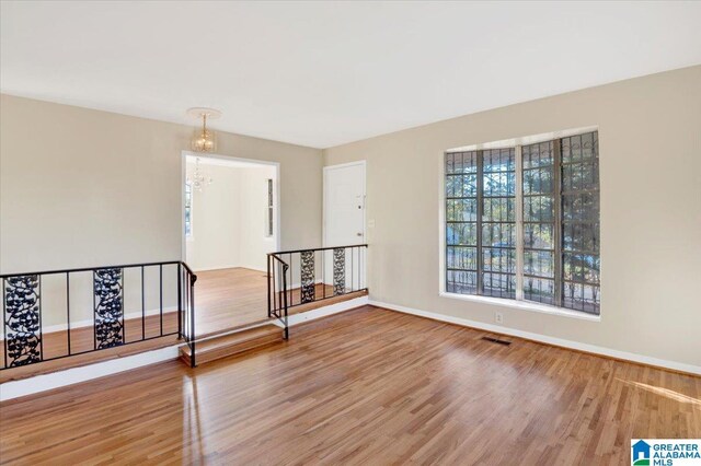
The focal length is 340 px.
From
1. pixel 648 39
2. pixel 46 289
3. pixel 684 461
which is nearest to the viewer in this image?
pixel 684 461

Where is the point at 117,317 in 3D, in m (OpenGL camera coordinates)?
(-2.30, -0.84, -3.33)

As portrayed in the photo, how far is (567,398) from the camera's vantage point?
8.71 feet

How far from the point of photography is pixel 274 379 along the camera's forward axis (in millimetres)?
3045

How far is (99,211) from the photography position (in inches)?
159

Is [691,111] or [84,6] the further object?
[691,111]

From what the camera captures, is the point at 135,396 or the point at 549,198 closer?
the point at 135,396

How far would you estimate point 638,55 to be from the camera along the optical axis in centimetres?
280

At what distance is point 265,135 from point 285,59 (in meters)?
2.60

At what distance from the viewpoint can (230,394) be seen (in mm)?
2781

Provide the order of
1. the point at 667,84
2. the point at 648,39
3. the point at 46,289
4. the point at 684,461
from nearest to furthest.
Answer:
1. the point at 684,461
2. the point at 648,39
3. the point at 667,84
4. the point at 46,289

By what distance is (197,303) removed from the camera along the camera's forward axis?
4949 mm

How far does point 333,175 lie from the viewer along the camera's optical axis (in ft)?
20.6

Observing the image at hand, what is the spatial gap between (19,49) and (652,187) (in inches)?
217

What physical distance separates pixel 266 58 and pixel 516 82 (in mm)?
2404

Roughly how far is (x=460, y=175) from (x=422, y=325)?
2.14m

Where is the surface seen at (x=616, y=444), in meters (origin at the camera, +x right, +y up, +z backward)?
(1.67, -1.33, -2.12)

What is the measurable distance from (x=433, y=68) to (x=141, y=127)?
12.0ft

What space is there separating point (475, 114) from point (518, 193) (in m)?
1.14

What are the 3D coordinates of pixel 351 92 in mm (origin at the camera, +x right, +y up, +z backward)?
(6, 1499, -3596)

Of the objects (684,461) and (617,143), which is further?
(617,143)

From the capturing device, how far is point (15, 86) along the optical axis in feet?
10.9

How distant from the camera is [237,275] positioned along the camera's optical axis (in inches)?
295
